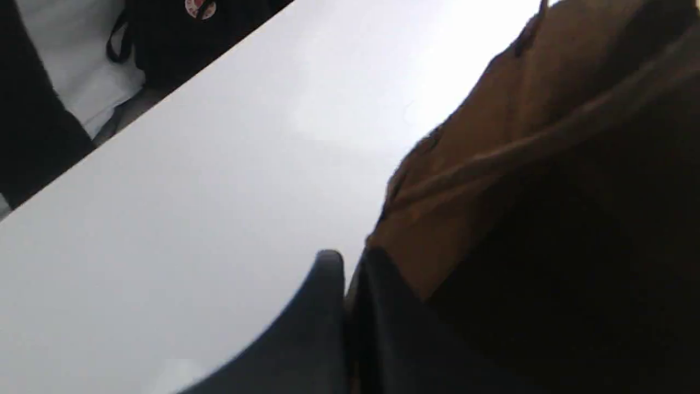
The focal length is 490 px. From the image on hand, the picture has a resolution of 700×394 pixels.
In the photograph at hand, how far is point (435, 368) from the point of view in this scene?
0.221 feet

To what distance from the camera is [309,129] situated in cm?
42.6

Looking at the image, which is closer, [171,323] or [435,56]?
[171,323]

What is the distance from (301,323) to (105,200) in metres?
0.35

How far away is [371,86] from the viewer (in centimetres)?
45.3

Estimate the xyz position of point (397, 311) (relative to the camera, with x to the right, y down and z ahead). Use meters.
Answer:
(0.009, 0.025, 0.087)

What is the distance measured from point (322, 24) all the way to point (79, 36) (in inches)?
34.20

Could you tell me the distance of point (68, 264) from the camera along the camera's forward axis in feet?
1.17

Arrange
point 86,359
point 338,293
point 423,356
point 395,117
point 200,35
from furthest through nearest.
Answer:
point 200,35, point 395,117, point 86,359, point 338,293, point 423,356

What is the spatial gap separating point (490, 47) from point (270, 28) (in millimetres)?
214

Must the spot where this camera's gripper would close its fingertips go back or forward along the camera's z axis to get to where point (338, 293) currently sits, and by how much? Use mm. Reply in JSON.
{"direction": "back", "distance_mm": 27}

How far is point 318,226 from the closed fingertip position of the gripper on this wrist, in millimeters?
264

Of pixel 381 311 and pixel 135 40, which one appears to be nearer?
pixel 381 311

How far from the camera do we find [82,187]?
386mm

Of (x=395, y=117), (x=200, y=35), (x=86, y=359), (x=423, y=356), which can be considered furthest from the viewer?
(x=200, y=35)

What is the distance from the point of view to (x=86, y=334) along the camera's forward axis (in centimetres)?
33.7

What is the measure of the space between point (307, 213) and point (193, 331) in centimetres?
11.7

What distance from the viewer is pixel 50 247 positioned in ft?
1.19

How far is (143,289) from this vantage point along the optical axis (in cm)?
35.3

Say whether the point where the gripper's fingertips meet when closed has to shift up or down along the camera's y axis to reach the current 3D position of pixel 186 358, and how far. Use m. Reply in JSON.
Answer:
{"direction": "down", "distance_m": 0.098}

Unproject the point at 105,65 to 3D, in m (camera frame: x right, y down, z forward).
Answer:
(-0.592, -0.255, 1.231)

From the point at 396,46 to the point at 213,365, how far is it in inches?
12.62

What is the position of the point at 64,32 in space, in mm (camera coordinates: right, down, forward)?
(-606, -294, 1075)

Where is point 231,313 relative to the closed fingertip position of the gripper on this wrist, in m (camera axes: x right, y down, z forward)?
(-0.082, 0.073, 0.228)

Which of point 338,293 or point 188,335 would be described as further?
point 188,335

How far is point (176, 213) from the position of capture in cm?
38.2

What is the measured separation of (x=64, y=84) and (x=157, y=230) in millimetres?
963
